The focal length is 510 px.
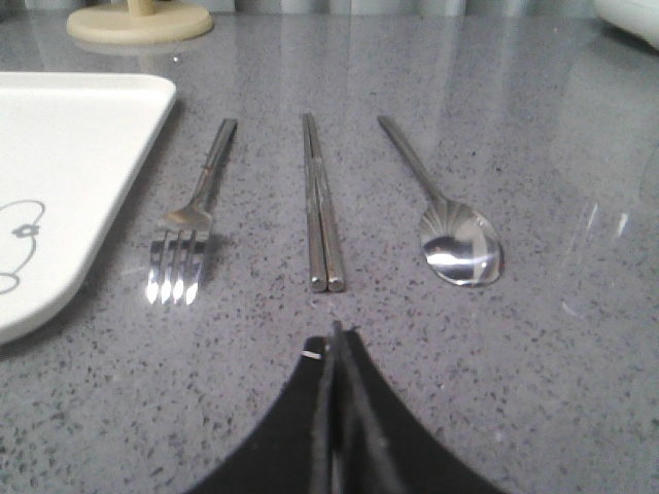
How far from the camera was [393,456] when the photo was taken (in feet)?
0.223

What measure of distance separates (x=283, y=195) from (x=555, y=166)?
16.7 cm

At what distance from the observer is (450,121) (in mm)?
361

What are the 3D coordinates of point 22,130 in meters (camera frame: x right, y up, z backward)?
(-0.193, 0.067, -0.325)

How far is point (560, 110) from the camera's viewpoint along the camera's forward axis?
38.5cm

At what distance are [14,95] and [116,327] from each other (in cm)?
27.1

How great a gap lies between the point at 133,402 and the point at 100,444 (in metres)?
0.015

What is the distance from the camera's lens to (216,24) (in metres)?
0.581

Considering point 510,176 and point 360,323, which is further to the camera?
point 510,176

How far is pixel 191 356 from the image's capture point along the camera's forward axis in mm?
180

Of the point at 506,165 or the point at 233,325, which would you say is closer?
the point at 233,325

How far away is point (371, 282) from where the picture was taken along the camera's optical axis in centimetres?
21.5

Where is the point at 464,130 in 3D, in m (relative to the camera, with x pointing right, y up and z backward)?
(0.095, 0.072, -0.350)

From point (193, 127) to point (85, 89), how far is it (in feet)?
0.331

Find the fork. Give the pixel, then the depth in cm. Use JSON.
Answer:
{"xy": [191, 222], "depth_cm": 22.3}

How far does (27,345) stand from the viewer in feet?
0.598

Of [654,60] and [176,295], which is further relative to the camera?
[654,60]

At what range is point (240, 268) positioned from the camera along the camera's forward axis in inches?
8.70
